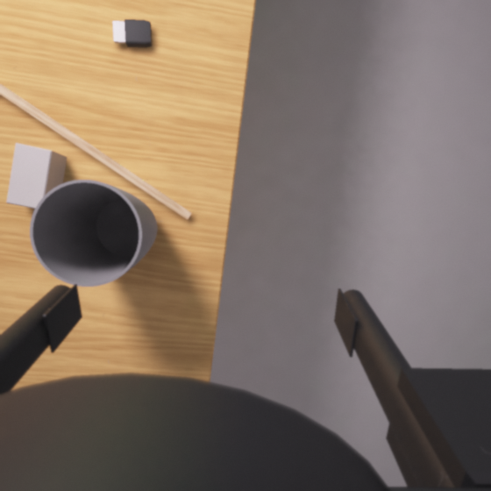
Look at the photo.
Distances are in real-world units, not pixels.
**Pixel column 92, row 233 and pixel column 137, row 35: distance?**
21cm.

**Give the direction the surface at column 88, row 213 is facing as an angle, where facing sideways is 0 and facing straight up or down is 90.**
5 degrees.

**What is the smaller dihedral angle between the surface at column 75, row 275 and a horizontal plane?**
89 degrees.

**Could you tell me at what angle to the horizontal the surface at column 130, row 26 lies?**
0 degrees.

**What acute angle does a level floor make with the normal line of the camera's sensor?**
82 degrees.

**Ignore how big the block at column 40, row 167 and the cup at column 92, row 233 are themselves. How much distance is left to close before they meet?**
4cm.

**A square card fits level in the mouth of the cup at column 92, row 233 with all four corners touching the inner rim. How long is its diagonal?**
8cm.

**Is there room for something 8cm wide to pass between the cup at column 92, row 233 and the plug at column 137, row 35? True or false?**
True.

